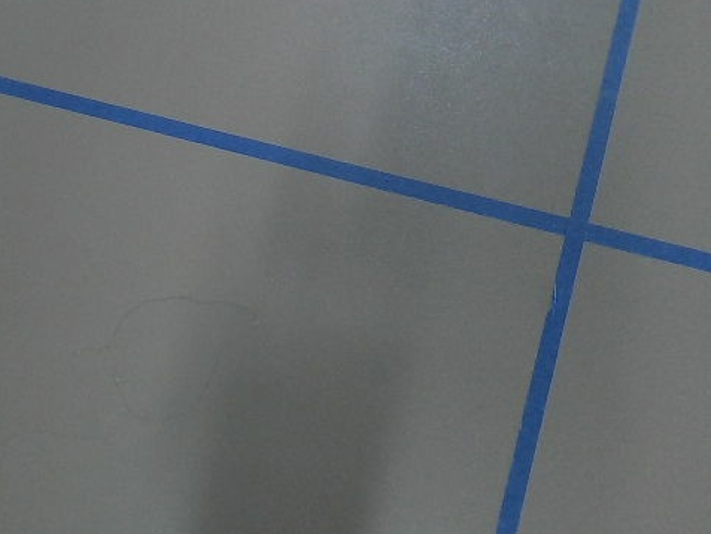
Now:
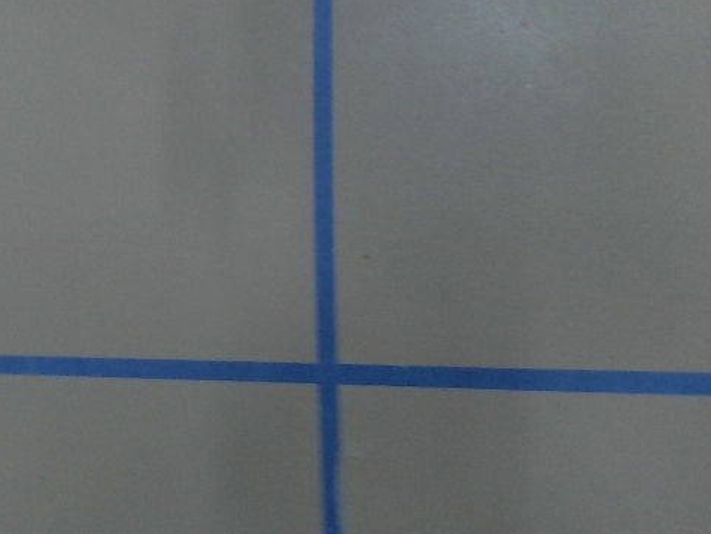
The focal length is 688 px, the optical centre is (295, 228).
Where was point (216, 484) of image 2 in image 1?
out of view
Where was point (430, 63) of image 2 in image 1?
out of view
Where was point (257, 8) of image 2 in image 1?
out of view
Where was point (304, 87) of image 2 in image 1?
out of view
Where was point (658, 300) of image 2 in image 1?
[167, 69]
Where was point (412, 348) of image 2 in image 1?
out of view
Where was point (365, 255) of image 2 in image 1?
out of view
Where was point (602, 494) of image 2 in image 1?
[79, 193]
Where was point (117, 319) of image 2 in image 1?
out of view
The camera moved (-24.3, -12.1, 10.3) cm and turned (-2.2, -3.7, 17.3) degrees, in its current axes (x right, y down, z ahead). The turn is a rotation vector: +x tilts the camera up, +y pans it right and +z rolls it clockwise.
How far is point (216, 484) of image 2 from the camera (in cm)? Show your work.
Match in image 1: out of view, so can't triangulate
Depth: about 34.6 cm
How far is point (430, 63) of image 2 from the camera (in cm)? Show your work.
Match in image 1: out of view, so can't triangulate
Depth: about 34.4 cm
